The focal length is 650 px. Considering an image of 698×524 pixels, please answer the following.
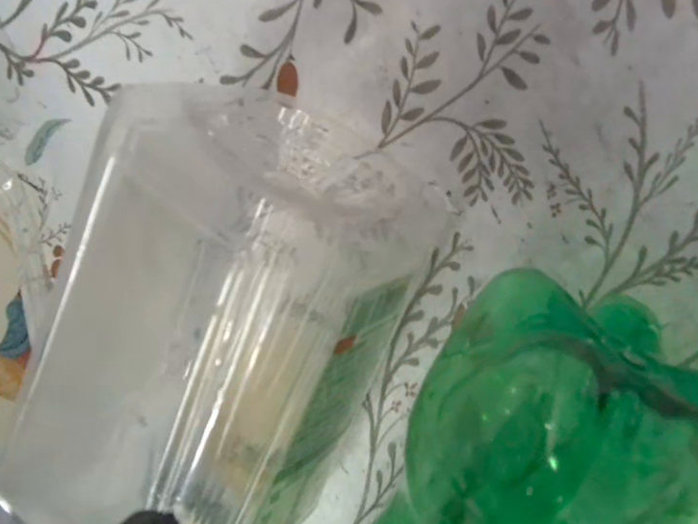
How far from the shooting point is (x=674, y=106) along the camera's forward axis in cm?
12.5

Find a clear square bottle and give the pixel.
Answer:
[213, 300]

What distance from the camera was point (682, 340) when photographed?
13.0 centimetres

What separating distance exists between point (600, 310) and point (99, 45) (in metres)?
0.17

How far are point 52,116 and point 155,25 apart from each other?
0.05 metres

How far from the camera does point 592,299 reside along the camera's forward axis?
0.14m

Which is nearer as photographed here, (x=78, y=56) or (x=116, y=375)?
(x=116, y=375)

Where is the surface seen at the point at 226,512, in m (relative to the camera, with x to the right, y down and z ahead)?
(-0.021, 0.043, 0.136)

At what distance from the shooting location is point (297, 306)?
120 mm

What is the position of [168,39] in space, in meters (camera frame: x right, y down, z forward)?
(-0.051, -0.063, 0.203)

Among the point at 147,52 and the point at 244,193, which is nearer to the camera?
the point at 244,193

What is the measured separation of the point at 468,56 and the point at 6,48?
172mm

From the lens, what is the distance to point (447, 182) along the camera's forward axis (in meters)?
0.16

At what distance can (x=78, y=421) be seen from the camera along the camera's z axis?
0.463ft

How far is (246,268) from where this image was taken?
0.12m

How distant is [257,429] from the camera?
128 mm

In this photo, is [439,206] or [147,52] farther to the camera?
[147,52]
